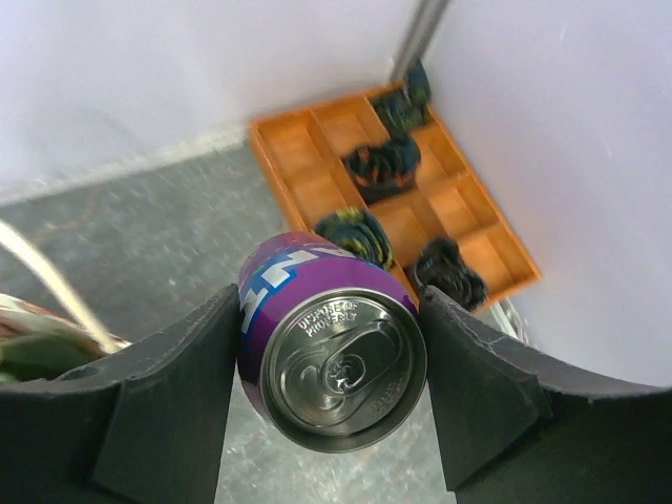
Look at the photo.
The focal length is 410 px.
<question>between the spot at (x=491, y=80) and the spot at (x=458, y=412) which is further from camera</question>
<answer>Of the spot at (x=491, y=80) and the spot at (x=458, y=412), the camera is farther from the spot at (x=491, y=80).</answer>
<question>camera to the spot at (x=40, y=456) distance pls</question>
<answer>Seen from the camera, the spot at (x=40, y=456) lies at a depth of 0.051 m.</answer>
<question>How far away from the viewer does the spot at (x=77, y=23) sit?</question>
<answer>The camera is separated from the spot at (x=77, y=23) by 0.360 m.</answer>
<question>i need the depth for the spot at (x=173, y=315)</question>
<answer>The spot at (x=173, y=315) sits 0.473 m from the camera.</answer>
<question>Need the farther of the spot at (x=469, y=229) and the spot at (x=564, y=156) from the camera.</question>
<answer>In terms of distance to the camera, between the spot at (x=469, y=229) and the spot at (x=564, y=156) the larger belongs to the spot at (x=469, y=229).</answer>
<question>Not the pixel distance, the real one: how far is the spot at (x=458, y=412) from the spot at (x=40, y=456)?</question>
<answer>A string stretched from the spot at (x=458, y=412) to the spot at (x=40, y=456) would measure 0.087 m.</answer>
